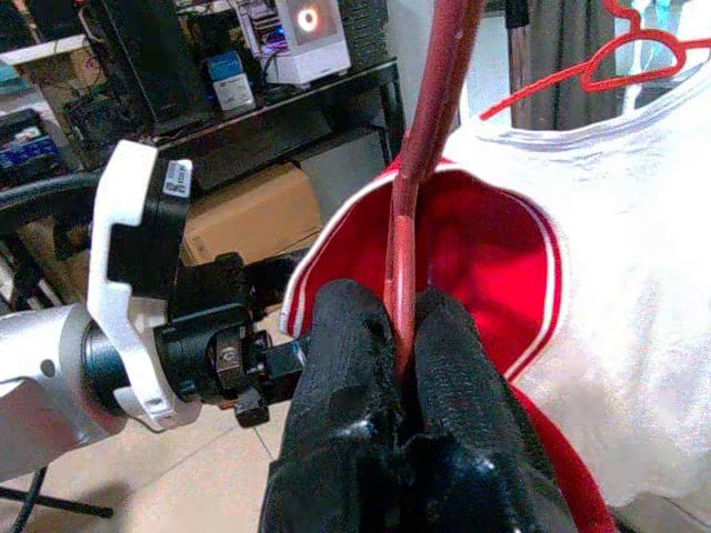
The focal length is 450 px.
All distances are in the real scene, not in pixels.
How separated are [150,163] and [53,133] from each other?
4.450 ft

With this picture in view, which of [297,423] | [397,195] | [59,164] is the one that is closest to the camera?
[297,423]

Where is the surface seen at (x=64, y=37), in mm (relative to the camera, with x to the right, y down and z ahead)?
(-729, -570, 1134)

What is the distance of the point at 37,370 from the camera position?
16.7cm

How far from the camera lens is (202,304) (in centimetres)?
17.6

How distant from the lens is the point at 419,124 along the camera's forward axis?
0.254ft

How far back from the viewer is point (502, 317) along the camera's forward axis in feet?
0.505

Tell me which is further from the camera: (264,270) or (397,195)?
(264,270)

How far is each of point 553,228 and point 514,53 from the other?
16.67 inches

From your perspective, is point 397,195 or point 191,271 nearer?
point 397,195

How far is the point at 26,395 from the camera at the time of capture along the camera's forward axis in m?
0.166

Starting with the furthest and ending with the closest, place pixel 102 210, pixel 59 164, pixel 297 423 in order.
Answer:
1. pixel 59 164
2. pixel 102 210
3. pixel 297 423

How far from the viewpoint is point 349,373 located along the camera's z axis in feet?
0.206

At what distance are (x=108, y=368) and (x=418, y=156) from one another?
0.511 feet

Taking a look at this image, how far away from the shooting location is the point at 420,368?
6.8cm

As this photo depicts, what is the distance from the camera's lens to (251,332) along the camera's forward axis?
184mm

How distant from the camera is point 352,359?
0.212 feet

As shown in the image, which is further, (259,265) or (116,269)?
(259,265)

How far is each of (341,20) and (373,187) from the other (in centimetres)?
135.5

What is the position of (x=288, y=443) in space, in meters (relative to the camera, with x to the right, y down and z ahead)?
(-0.009, 0.024, 0.060)

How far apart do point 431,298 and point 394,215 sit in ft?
0.064

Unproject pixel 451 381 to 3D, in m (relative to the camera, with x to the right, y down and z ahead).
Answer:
(0.014, 0.017, 0.063)

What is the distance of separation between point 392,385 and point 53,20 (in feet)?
4.679
